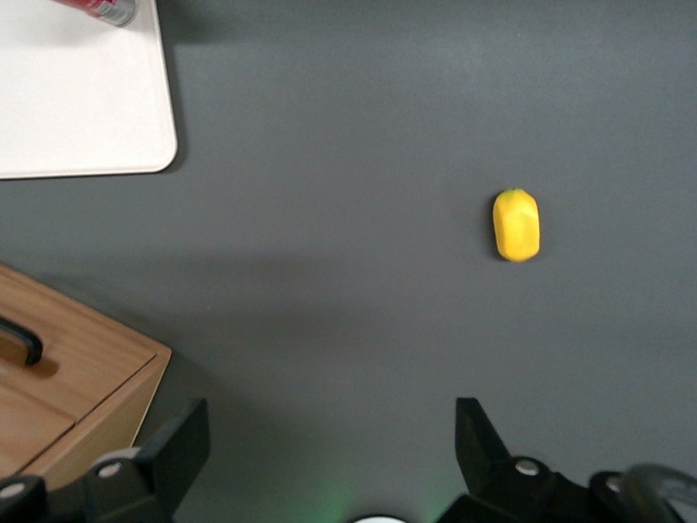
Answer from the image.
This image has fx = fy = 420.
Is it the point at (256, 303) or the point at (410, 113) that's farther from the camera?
point at (256, 303)
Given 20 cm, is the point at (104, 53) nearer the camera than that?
no
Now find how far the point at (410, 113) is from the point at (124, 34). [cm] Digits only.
33.0
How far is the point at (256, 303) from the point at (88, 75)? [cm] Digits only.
32.9
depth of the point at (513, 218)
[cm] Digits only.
45.3
